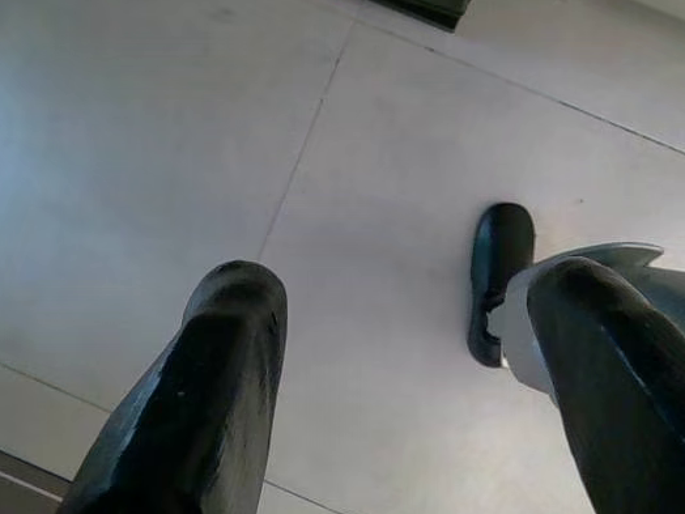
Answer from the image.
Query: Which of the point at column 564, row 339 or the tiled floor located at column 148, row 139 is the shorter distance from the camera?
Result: Should be the point at column 564, row 339.
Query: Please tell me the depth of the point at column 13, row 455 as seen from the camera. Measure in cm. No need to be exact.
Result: Somewhere near 70 cm.
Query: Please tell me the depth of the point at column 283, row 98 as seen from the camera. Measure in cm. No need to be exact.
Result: 62 cm, roughly.
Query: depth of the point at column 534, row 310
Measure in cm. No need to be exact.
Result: Approximately 11 cm.
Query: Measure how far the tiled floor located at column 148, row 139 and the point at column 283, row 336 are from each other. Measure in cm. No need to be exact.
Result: They're about 61 cm apart.
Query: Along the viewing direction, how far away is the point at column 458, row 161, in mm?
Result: 603 mm from the camera.
